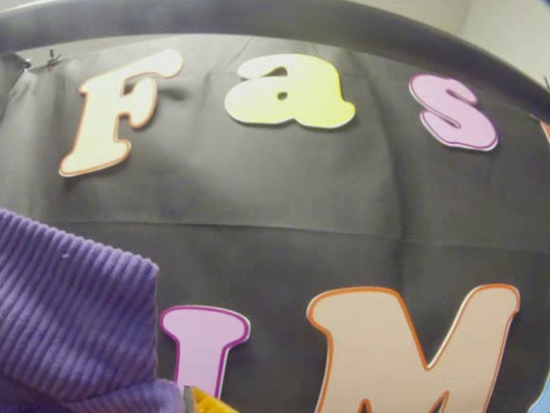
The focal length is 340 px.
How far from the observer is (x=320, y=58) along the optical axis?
660mm

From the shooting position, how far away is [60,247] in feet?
0.29

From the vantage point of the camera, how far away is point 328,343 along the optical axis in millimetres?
369

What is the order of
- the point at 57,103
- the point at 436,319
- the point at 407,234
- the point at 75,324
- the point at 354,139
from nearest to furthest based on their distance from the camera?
the point at 75,324
the point at 436,319
the point at 407,234
the point at 354,139
the point at 57,103

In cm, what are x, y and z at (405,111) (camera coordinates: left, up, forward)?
(-27.0, 21.0, 58.4)

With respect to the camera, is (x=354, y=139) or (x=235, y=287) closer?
(x=235, y=287)

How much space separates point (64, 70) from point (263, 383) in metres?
1.00

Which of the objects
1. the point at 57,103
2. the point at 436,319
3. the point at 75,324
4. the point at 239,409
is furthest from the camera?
the point at 57,103

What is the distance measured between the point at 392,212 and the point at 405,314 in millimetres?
167

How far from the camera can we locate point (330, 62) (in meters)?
0.65

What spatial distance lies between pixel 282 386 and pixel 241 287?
160mm

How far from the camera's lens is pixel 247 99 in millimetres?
595

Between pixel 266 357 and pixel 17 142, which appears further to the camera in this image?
pixel 17 142

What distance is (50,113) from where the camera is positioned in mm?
634

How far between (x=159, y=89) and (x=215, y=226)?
389 mm

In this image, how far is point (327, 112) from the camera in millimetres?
570

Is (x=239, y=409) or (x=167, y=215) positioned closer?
(x=239, y=409)

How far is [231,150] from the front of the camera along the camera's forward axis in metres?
0.53

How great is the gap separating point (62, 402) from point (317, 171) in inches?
18.71

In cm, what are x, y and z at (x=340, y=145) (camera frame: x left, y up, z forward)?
(-11.4, 11.4, 53.2)

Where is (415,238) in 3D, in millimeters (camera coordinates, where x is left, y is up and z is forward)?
(-212, -44, 448)

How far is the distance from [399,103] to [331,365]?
1.757 feet

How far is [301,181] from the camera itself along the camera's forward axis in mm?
498
